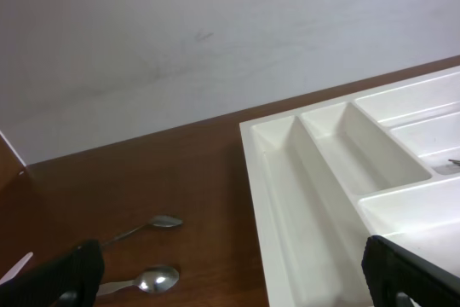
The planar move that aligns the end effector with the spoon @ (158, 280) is 8 cm to the left and 17 cm down.
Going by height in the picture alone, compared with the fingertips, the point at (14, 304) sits lower.
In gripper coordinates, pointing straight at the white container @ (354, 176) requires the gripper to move down.
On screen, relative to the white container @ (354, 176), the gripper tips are lower.
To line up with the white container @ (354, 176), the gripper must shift right.
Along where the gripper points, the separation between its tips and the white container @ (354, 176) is 24 cm.
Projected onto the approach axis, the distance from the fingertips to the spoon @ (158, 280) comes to 12 cm.
